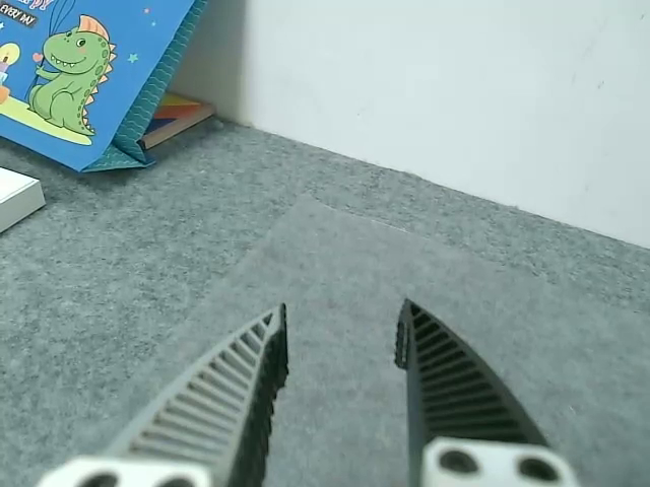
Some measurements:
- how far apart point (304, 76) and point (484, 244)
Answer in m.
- 0.242 m.
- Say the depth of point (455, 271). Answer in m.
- 0.361 m.
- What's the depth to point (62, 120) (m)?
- 0.371 m.
